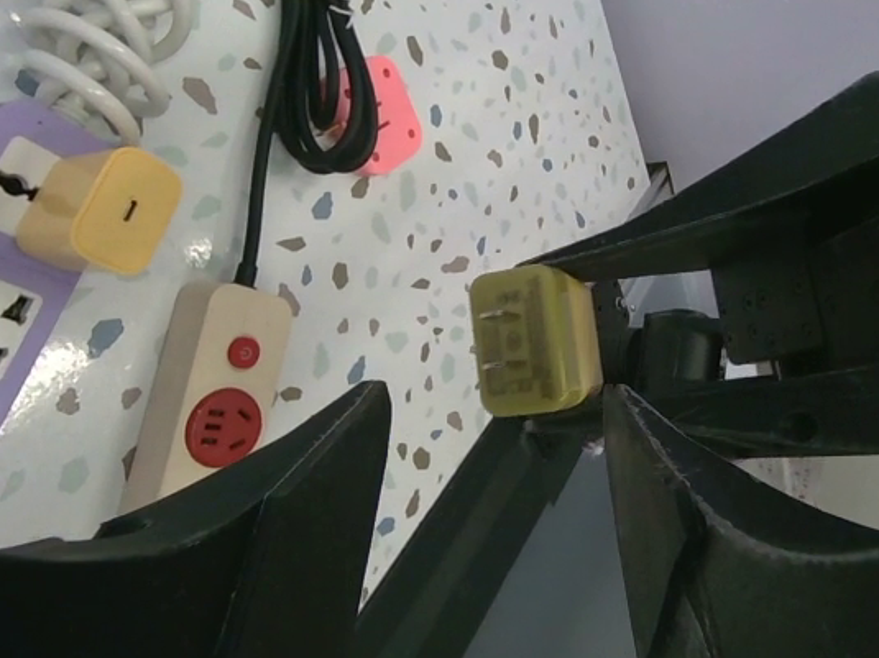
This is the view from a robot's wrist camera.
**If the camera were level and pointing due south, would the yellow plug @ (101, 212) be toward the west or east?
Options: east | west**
east

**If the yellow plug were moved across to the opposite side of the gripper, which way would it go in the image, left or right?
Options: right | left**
right

